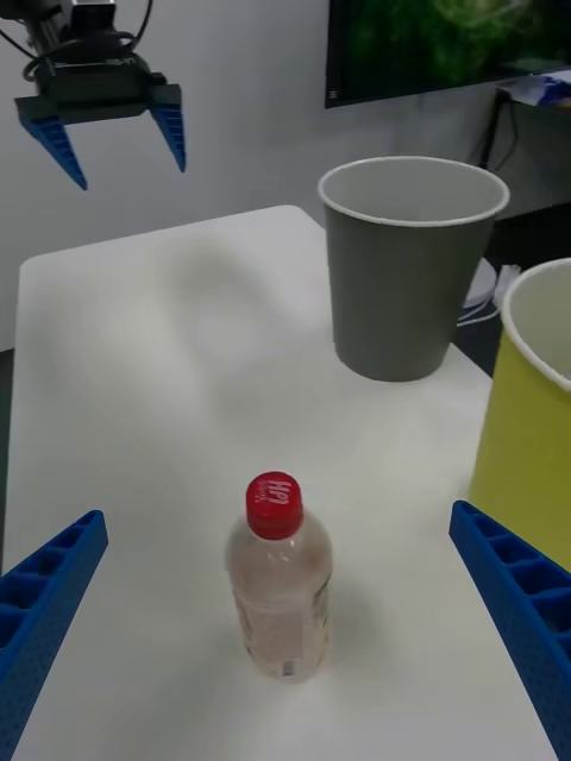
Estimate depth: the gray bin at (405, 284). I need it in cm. 50.7 cm
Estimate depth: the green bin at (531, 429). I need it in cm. 31.8 cm
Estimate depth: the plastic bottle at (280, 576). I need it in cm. 26.2 cm
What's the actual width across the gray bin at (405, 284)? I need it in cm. 17.2 cm
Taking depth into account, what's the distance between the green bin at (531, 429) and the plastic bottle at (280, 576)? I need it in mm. 196 mm
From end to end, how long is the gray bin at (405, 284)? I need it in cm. 28.3 cm
